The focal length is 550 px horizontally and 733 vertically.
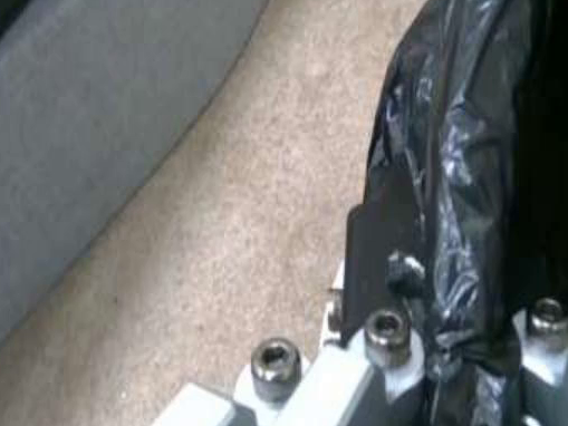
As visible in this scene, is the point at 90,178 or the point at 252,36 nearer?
the point at 90,178

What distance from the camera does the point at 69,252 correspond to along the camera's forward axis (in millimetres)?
582

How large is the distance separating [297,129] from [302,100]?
0.108ft

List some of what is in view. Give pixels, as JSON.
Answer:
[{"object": "black bag", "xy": [482, 127]}]

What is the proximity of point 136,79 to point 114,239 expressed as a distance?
127 mm

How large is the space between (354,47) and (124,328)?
1.065 ft

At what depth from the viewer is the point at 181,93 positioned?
605 mm

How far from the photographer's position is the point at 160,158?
0.617 meters

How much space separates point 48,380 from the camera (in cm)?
53.5

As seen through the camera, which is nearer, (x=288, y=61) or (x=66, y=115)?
(x=66, y=115)

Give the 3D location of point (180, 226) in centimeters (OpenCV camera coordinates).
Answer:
(-10.1, 1.0, 56.8)

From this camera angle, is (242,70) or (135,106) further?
(242,70)

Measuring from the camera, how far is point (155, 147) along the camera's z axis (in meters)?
0.606

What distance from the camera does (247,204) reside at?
1.811 feet

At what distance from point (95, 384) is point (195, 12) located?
290 millimetres

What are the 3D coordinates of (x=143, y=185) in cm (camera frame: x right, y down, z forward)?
(-14.8, -2.3, 61.3)

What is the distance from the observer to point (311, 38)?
639mm

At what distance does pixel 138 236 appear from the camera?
0.580 m
